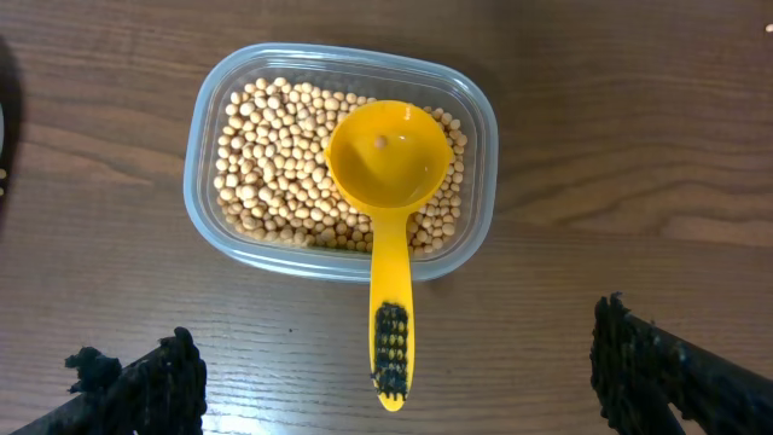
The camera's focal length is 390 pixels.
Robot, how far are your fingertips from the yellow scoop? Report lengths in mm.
154 mm.
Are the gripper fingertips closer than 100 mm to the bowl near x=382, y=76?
No.
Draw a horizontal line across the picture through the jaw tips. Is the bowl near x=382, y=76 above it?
Yes.
